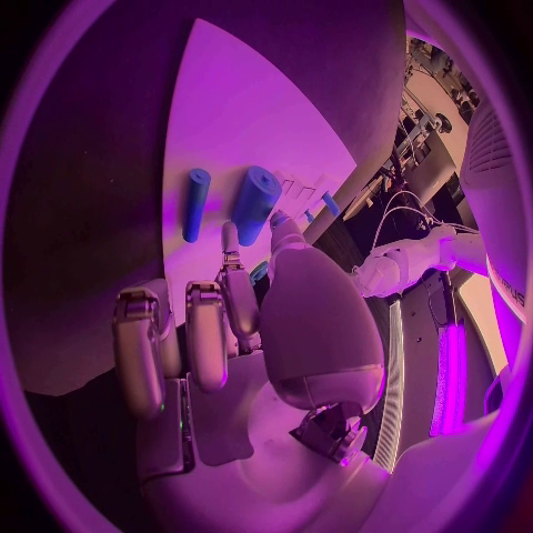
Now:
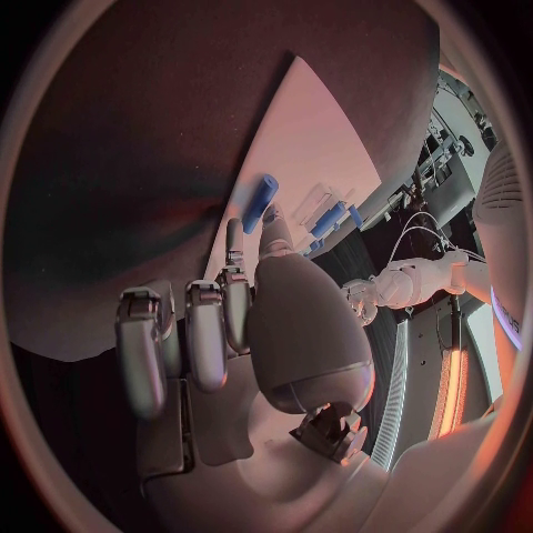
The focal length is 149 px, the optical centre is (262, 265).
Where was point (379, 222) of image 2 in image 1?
[361, 209]
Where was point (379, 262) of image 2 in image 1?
[364, 250]
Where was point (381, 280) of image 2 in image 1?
[364, 270]
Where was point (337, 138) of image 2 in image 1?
[287, 113]
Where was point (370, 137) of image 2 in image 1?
[333, 110]
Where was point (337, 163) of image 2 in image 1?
[295, 145]
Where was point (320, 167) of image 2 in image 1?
[273, 151]
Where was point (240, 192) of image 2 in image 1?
[174, 197]
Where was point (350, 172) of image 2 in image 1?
[315, 155]
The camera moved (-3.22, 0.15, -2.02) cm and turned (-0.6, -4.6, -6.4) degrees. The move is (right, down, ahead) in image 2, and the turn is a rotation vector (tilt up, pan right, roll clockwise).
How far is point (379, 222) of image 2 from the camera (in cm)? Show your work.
Match in image 1: (361, 209)
Lens distortion: too large to triangulate
Estimated depth ≈ 191.6 cm
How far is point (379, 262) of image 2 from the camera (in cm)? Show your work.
Match in image 1: (364, 250)
Lens distortion: too large to triangulate
Estimated depth ≈ 210.7 cm
